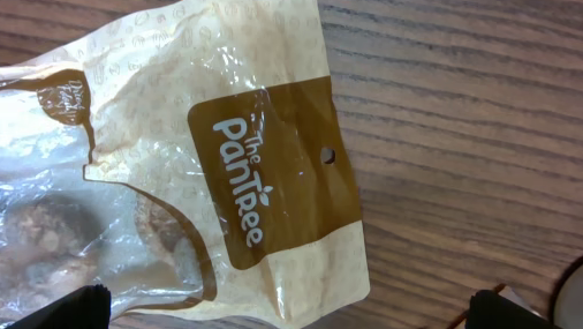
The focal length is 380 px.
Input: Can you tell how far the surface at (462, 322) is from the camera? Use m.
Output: 0.193
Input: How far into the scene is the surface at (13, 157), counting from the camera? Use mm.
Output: 151
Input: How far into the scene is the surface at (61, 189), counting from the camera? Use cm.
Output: 15.3
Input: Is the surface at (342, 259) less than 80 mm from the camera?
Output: nope
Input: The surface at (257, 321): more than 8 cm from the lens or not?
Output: yep
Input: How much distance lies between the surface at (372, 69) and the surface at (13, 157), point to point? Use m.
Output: 0.155
